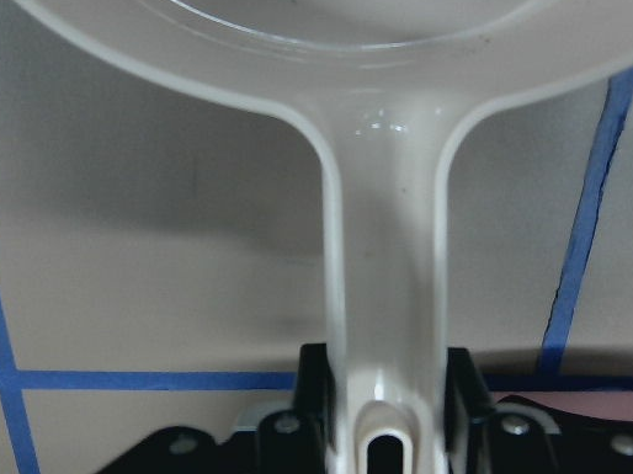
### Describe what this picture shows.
A glossy, pale, translucent object with a narrow stem that flares out at the top is in front of dark gripper parts, over a light grey surface marked with strips of blue tape.

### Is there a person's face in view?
No, there isn't.

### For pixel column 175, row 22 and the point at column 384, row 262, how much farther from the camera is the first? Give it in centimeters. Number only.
3.6

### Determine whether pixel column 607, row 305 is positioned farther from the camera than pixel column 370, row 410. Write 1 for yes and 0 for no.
1

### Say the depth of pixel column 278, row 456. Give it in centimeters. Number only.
9.8

